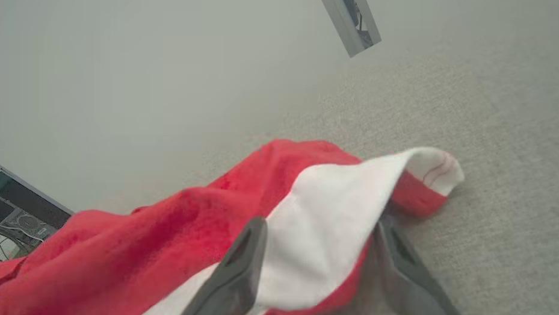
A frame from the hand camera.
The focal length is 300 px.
Prompt: Which is closer: pixel (x=284, y=310), the garment at (x=113, y=259)?
Response: pixel (x=284, y=310)

Prompt: pixel (x=30, y=236) or pixel (x=102, y=80) nearer to camera
Response: pixel (x=102, y=80)

Prompt: If you stretched a string from the garment at (x=113, y=259) straight to pixel (x=500, y=85), how long would it be (mm)?
Response: 221 mm

Prompt: Say which is nearer to the lens: pixel (x=500, y=85) or pixel (x=372, y=4).
Response: pixel (x=500, y=85)

Prompt: So how much further back is pixel (x=17, y=198) than pixel (x=488, y=217), then (mm)?
Response: 1436 mm

